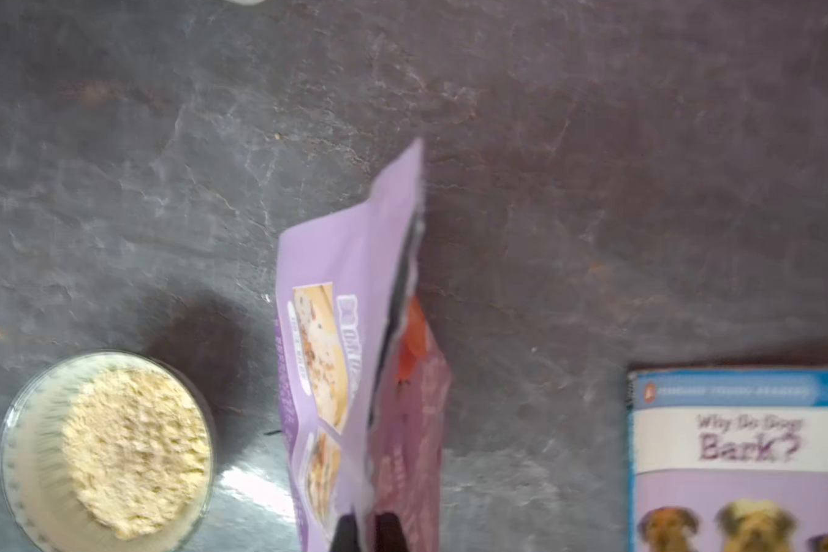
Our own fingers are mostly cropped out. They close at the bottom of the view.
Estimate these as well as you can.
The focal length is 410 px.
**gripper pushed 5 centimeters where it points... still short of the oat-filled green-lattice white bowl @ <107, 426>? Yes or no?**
yes

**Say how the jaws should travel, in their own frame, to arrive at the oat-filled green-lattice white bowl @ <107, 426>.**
left 0.149 meters, down 0.077 meters, forward 0.118 meters

